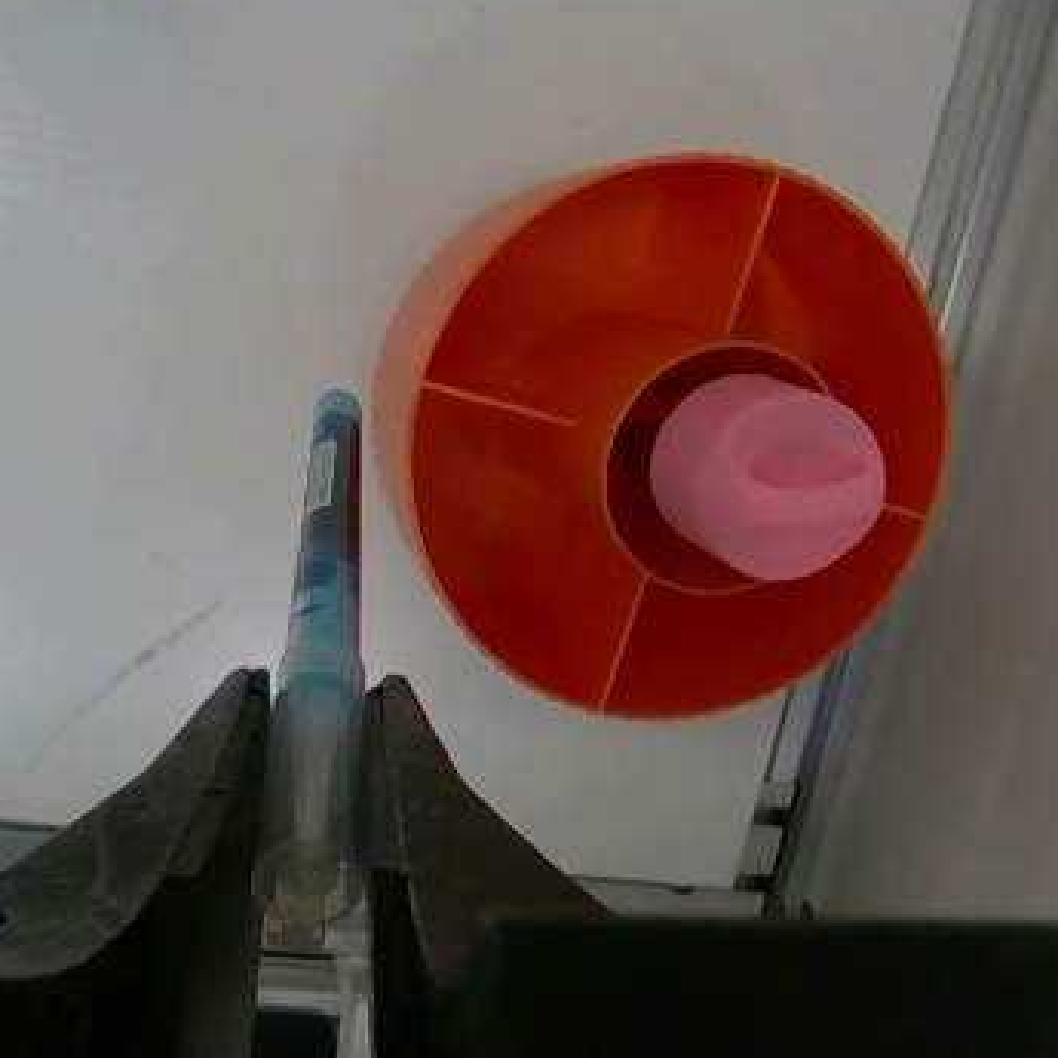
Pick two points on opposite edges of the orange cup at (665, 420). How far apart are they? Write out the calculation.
Actual size ≈ 15.4 cm
Endpoints: (575, 179), (766, 691)
Size in pixels = √((766 - 575)² + (691 - 179)²) = 546 px
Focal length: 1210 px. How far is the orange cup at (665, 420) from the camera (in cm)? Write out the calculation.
Depth = focal length × actual size / size in pixels = 1210 × 15.4 / 546 = 34.1 cm
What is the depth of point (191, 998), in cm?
8.2
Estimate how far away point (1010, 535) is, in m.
0.422
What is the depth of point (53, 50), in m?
0.352
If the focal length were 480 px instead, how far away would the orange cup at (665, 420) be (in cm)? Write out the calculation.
Depth = focal length × actual size / size in pixels = 480 × 15.4 / 546 = 13.5 cm
